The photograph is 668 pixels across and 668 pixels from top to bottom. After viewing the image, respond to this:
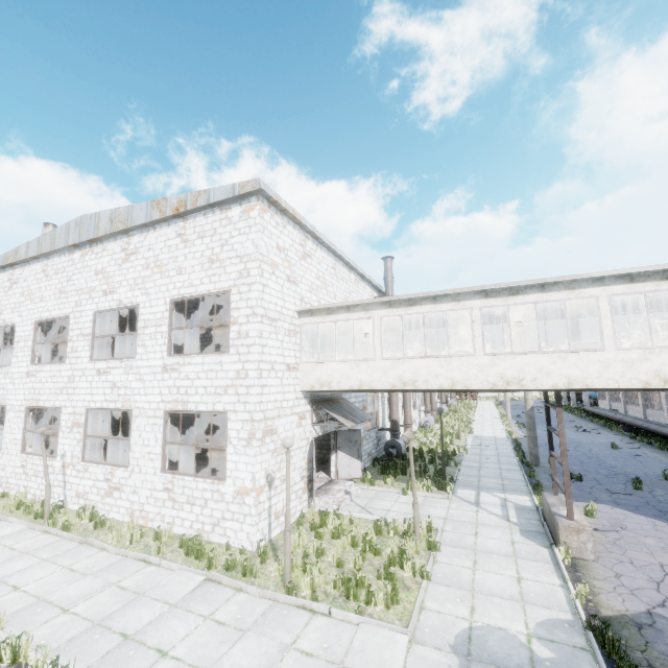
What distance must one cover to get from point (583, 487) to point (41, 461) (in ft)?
77.3

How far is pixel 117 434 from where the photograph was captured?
2434 centimetres

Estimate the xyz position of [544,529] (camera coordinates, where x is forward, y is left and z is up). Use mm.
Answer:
(10688, -6730, -6262)

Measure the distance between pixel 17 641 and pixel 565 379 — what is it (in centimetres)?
1316

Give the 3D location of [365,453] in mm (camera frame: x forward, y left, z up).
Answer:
(18766, -1789, -6715)

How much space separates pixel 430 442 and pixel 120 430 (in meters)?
22.8

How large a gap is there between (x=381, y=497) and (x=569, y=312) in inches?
403

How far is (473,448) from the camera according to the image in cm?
2328

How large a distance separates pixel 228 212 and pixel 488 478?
1654 centimetres

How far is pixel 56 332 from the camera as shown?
2133 centimetres

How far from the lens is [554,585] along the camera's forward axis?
7840mm

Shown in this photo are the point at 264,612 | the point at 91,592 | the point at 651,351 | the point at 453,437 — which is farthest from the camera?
the point at 453,437

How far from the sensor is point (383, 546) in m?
9.79

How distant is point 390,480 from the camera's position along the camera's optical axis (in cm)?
1551

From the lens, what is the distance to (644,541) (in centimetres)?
984

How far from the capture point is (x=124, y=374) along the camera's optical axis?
1281cm

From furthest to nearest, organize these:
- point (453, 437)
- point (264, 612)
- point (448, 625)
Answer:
point (453, 437) > point (264, 612) > point (448, 625)

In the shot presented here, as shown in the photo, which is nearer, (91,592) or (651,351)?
(91,592)

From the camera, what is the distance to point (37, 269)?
53.7 feet

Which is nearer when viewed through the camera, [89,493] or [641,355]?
[641,355]

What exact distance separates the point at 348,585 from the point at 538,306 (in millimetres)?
11343

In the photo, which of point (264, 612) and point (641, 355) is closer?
point (264, 612)

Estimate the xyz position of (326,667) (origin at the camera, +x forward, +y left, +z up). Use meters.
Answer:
(5.69, 0.13, -5.68)
